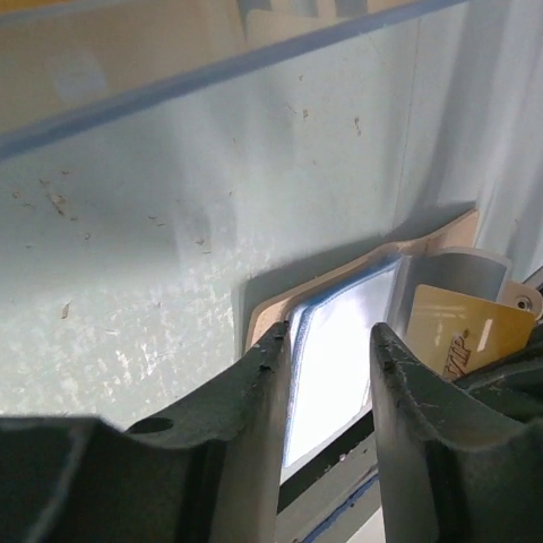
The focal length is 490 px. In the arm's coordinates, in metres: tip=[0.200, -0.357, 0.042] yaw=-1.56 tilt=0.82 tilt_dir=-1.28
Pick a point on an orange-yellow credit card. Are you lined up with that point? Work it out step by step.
Orange-yellow credit card: pixel (468, 330)
Spot straight below the gripper: (257, 284)
Error right in the picture ≈ 0.085 m
Error up in the picture ≈ -0.056 m
Picture right, in the arm's axes = (cos(yaw), sin(yaw)) = (cos(-1.56), sin(-1.56)) = (0.011, -1.000)
Picture up, in the arm's axes = (-sin(yaw), cos(yaw)) = (1.000, 0.011)
Move = error right × picture right + error up × picture up = 0.085 × (0.011, -1.000) + (-0.056) × (1.000, 0.011) = (-0.055, -0.086) m
Target = tip + move = (0.200, -0.357) + (-0.055, -0.086) = (0.145, -0.443) m
Distance to move = √((-0.055)² + (-0.086)²) = 0.102 m
Lined up (within 0.02 m)? 0.102 ≥ 0.02, so no
